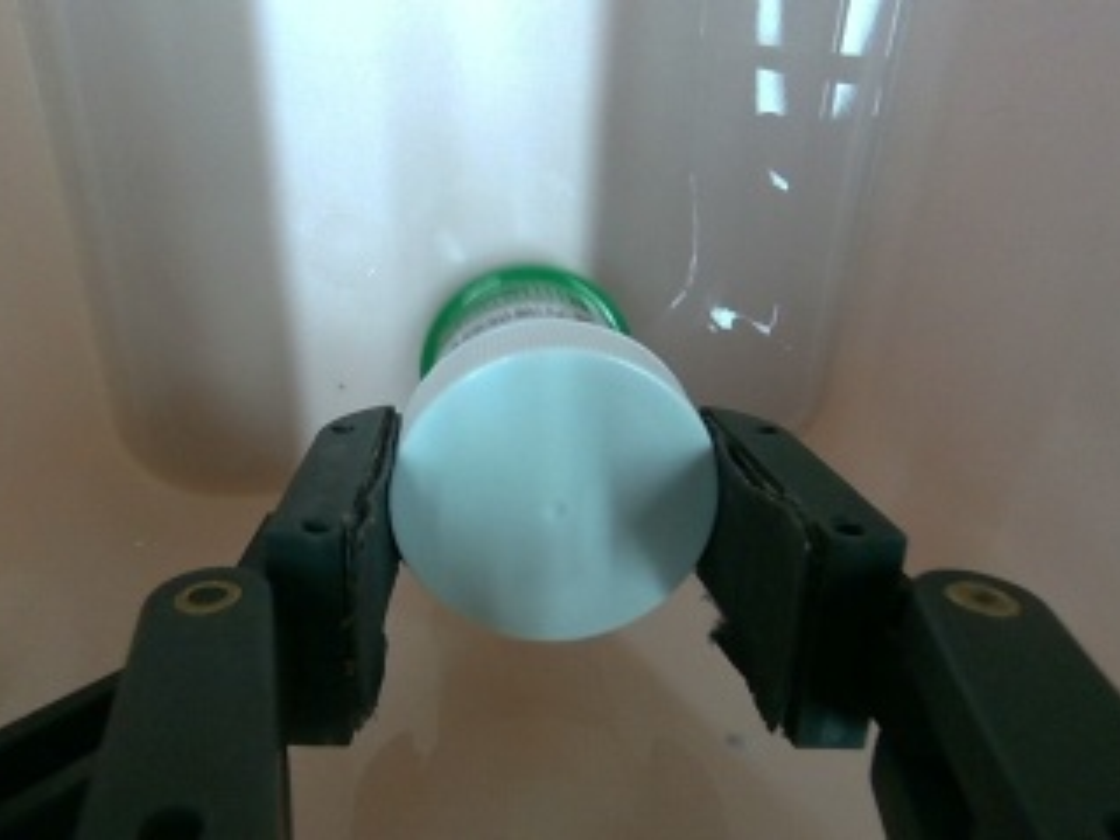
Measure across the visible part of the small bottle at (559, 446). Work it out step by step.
Actual size ≈ 3.8 cm
Opposite edges: (424, 581), (652, 354)
Size in pixels = √((652 − 424)² + (581 − 354)²) = 322 px
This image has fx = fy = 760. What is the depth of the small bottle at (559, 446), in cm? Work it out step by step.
Distance from the camera = focal length × actual size / size in pixels = 760 × 3.8 / 322 = 9.0 cm
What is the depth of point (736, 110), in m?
0.13
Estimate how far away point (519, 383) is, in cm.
8.4
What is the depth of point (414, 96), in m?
0.13
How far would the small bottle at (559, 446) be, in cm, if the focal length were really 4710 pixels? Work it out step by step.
Distance from the camera = focal length × actual size / size in pixels = 4710 × 3.8 / 322 = 55.6 cm
